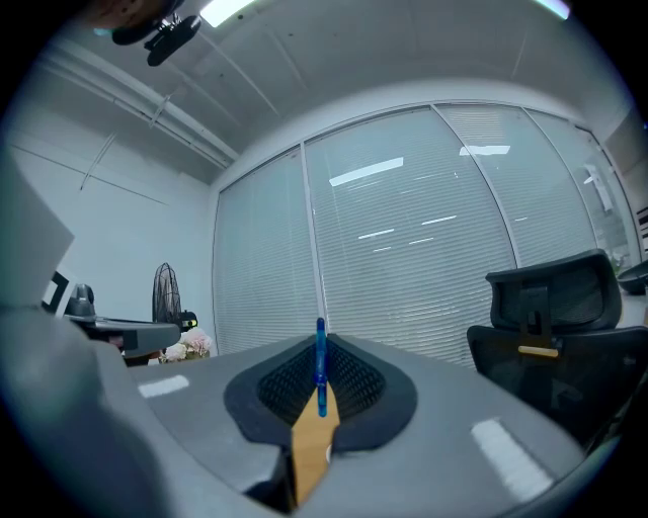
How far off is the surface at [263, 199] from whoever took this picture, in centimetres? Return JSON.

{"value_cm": 119.5}

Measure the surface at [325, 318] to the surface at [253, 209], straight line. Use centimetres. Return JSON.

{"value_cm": 105.1}

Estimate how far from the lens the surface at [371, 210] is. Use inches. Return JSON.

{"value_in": 32.8}

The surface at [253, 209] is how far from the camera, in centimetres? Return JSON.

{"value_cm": 122.3}

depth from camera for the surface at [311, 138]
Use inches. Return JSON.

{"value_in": 42.7}

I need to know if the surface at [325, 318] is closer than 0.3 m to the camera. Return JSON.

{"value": false}

